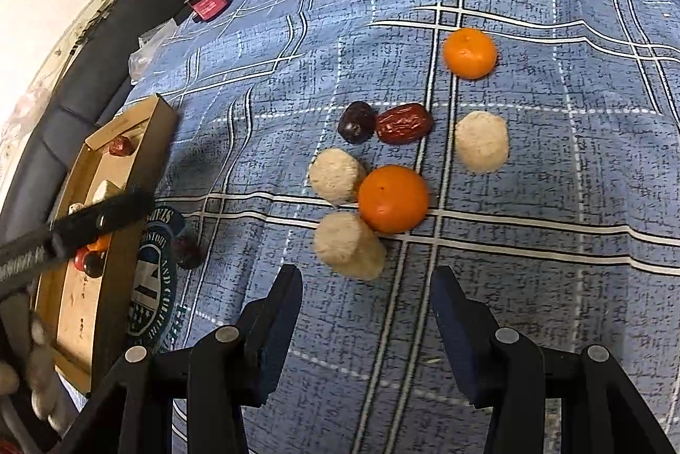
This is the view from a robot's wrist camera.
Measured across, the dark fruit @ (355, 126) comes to 25 mm.
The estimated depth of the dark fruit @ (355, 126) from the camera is 186 mm.
